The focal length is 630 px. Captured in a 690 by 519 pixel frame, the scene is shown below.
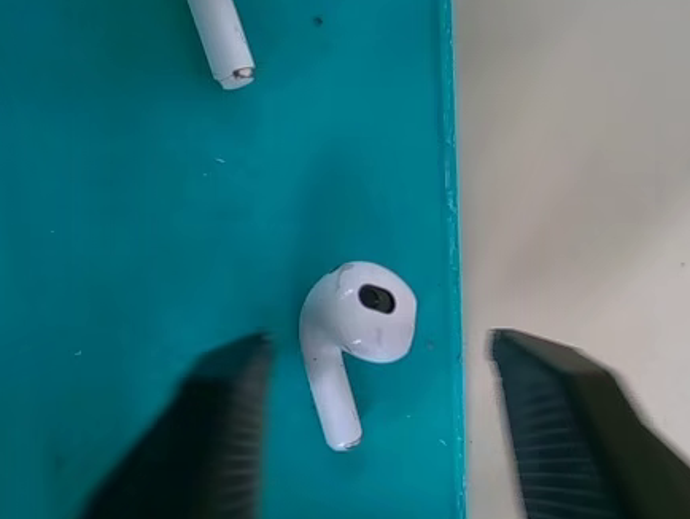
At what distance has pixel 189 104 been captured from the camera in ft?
0.348

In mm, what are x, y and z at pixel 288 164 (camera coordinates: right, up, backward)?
(-10, 16, -110)

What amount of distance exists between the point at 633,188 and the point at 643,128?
0.012m

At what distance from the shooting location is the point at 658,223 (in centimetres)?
12.6

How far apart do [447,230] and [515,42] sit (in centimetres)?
3.7

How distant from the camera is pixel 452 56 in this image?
11.2cm

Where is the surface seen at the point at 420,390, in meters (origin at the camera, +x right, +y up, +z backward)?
(0.015, -0.025, -0.120)

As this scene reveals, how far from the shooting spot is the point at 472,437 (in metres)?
0.125

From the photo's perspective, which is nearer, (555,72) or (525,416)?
(525,416)

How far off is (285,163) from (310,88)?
13mm

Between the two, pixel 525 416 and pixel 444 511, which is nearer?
pixel 525 416

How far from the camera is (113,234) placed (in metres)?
0.105

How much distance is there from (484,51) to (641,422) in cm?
7.3

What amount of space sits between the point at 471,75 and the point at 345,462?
0.246 feet

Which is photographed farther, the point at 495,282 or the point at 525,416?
the point at 495,282

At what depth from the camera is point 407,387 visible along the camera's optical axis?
119mm

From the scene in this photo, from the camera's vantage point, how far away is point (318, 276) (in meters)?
0.113

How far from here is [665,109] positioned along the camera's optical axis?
12.2 centimetres

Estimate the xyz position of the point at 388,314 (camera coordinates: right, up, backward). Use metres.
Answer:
(0.007, -0.009, -0.101)

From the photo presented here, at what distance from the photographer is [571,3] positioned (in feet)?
0.383

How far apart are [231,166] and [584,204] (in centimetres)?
6.8
